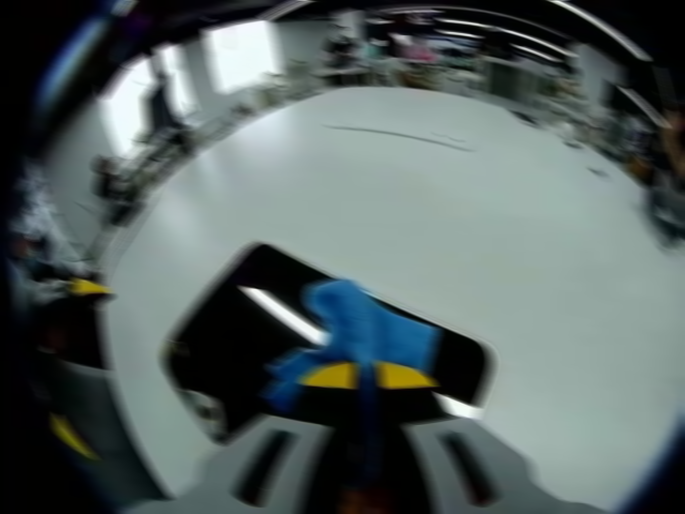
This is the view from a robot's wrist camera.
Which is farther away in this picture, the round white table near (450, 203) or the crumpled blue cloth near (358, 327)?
The more distant is the round white table.

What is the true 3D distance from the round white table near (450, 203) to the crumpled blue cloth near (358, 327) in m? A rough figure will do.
Looks like 0.17 m.

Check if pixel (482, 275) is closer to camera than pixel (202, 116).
Yes.

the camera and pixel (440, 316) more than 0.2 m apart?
No.

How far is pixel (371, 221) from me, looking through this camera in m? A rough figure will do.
I'd say 0.22 m.

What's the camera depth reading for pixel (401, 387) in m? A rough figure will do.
The camera is 0.08 m from pixel (401, 387).

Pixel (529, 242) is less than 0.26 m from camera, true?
Yes.

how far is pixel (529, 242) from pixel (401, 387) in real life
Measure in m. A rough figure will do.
Close to 0.20 m.

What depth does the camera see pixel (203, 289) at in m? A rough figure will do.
Close to 0.19 m.

